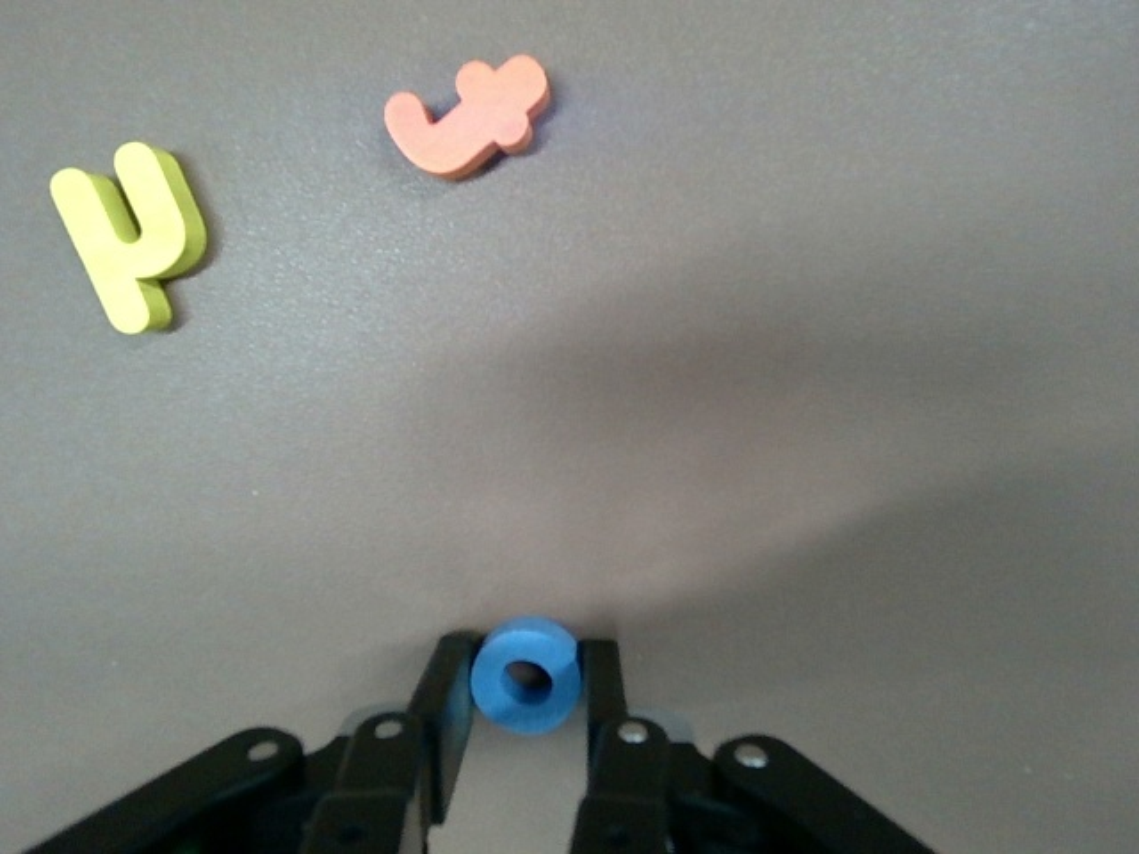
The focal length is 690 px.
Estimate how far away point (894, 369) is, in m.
0.141
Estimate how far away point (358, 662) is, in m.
0.159
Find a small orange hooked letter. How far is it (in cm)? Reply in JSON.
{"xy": [467, 116], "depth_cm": 13.0}
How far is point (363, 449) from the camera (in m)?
0.150
